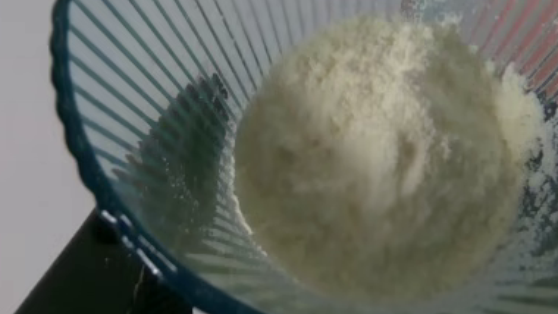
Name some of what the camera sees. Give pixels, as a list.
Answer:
- cup (154, 78)

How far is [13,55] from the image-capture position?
366 mm

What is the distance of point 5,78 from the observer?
14.46 inches

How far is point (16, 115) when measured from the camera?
36.3 centimetres

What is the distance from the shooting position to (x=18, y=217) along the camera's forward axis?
0.359 meters

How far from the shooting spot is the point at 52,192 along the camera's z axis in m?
0.352

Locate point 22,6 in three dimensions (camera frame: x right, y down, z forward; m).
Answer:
(-0.192, -0.114, 0.366)

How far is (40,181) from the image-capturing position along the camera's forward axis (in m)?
0.355

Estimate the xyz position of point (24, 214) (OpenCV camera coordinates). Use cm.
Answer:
(-18.0, 4.0, 35.8)

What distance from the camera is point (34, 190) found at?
1.168 feet

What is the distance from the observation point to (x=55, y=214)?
0.350 meters
